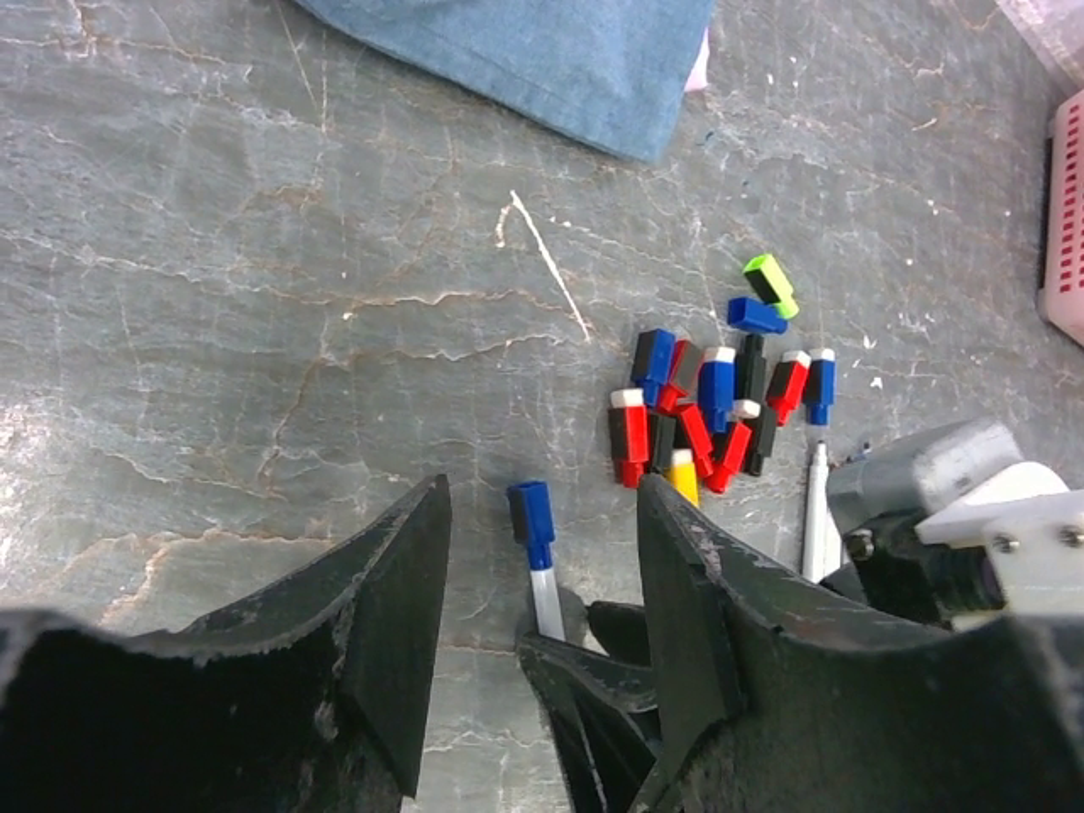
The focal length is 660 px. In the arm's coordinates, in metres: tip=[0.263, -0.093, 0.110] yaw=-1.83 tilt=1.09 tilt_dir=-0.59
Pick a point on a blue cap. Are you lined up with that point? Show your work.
Blue cap: pixel (529, 498)
Going straight down, the gripper lands at: (392, 488)
Offset right in the image ≈ 0.049 m
Offset up in the image ≈ -0.005 m
Image right, in the arm's axes = (cos(yaw), sin(yaw)) = (cos(-1.83), sin(-1.83)) = (-0.256, -0.967)
Image up, in the arm's axes = (-sin(yaw), cos(yaw)) = (0.967, -0.256)
Move = offset right * image right + offset up * image up = 0.049 * (-0.256, -0.967) + (-0.005) * (0.967, -0.256) = (-0.017, -0.046) m
Goal = tip + move = (0.263, -0.093) + (-0.017, -0.046) = (0.246, -0.139) m
Length of the move = sqrt((-0.017)^2 + (-0.046)^2) = 0.049 m
Lined up (within 0.02 m)? 0.049 >= 0.02, so no
